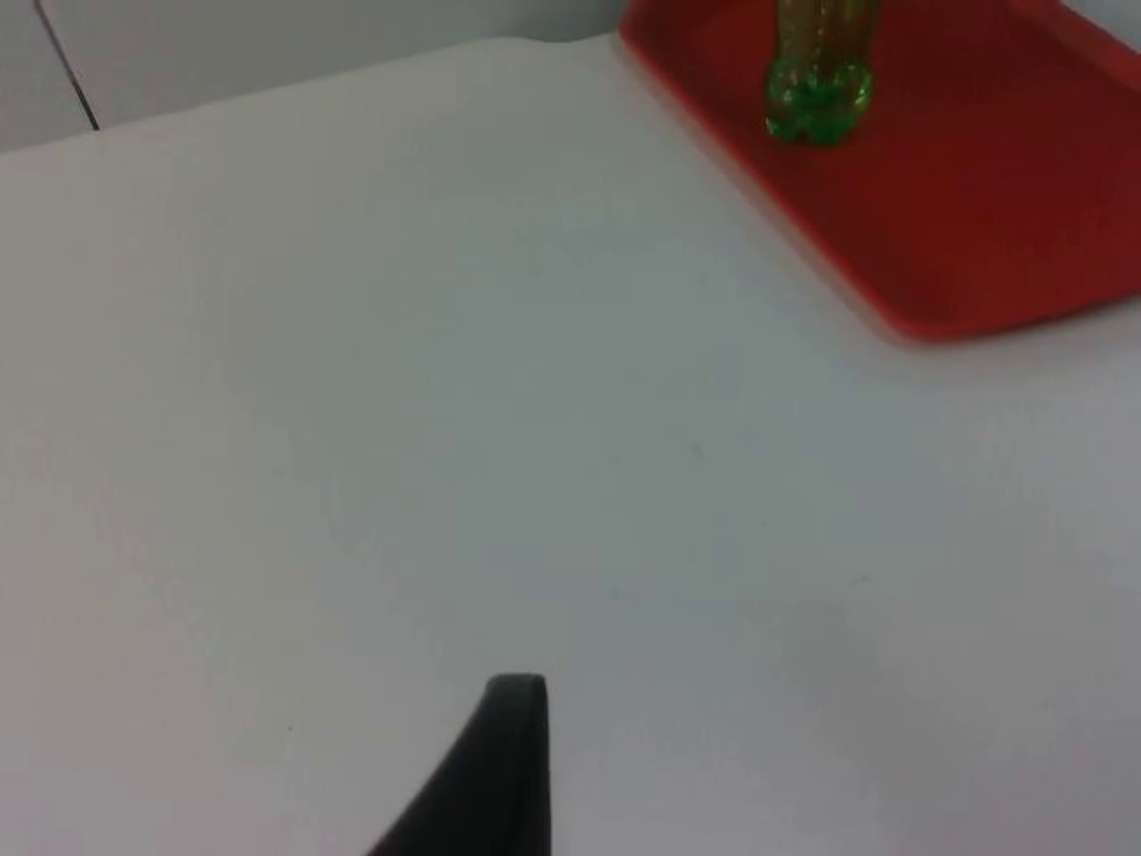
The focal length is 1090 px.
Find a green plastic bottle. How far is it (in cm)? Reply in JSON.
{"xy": [817, 81], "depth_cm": 61.8}
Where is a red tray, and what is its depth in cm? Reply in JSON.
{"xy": [976, 209], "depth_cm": 59.6}
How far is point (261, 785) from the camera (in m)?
0.414
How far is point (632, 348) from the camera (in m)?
0.549
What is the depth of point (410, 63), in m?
0.732
